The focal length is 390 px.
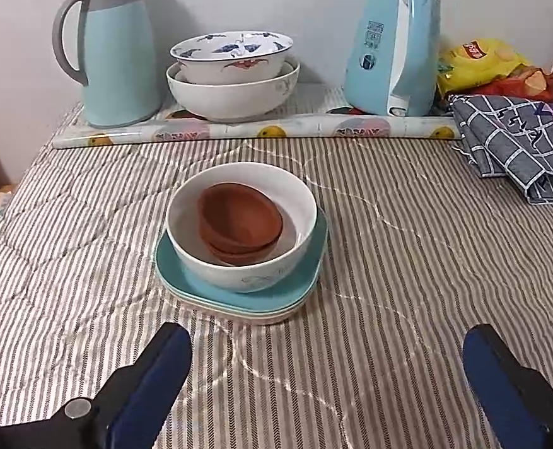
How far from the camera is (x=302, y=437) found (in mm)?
248

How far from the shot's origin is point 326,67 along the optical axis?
0.651 meters

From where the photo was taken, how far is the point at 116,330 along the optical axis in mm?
313

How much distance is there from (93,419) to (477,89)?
0.682 metres

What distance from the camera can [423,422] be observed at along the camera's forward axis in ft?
0.821

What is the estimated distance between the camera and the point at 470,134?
0.478 m

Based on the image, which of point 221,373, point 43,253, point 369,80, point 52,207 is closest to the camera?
point 221,373

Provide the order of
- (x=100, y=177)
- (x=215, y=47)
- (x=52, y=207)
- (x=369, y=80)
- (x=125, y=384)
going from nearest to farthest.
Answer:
1. (x=125, y=384)
2. (x=52, y=207)
3. (x=100, y=177)
4. (x=369, y=80)
5. (x=215, y=47)

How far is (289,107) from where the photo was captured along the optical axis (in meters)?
0.590

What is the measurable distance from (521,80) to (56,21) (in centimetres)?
71.4

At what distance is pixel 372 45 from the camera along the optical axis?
50.2 cm

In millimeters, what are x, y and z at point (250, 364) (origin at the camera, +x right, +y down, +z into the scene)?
(-23, 109, 292)

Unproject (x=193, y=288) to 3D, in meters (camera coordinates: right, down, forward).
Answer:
(-0.069, 0.053, 0.315)

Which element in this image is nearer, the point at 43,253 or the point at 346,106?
the point at 43,253

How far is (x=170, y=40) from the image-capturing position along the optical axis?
0.599 metres

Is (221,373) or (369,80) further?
(369,80)

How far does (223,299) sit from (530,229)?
1.206ft

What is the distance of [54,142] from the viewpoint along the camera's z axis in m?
0.507

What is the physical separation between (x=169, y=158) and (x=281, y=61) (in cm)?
20.4

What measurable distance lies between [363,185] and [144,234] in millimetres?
256

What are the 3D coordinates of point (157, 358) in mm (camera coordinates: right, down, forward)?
(-33, 36, 97)

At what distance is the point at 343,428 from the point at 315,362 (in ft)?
0.191

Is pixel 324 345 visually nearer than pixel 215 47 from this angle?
Yes
